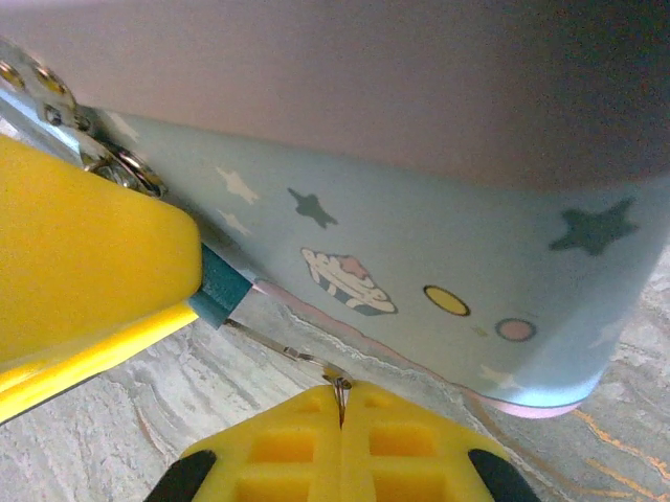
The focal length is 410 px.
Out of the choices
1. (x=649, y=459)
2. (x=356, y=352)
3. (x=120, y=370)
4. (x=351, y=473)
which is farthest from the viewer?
(x=120, y=370)

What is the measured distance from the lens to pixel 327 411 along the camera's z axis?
77 mm

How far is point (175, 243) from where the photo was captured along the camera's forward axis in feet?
0.231

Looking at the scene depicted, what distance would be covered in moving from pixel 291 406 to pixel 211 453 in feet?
0.063

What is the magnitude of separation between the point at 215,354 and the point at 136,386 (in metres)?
0.042

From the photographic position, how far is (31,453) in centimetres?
18.8

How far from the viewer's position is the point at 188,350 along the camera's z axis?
17.1 cm

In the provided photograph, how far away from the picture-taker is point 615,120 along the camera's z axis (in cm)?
3.3

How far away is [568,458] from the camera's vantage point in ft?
0.371

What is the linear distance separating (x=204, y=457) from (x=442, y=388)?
88 millimetres

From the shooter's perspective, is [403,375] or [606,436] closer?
[606,436]

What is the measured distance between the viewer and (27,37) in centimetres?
6.0

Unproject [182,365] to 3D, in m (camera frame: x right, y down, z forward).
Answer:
(-0.064, 0.048, 0.170)

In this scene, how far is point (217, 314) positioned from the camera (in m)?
0.079

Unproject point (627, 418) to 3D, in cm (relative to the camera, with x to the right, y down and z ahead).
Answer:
(8.0, 4.6, 11.1)

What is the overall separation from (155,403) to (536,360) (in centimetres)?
16.0

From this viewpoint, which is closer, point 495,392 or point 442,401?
point 495,392
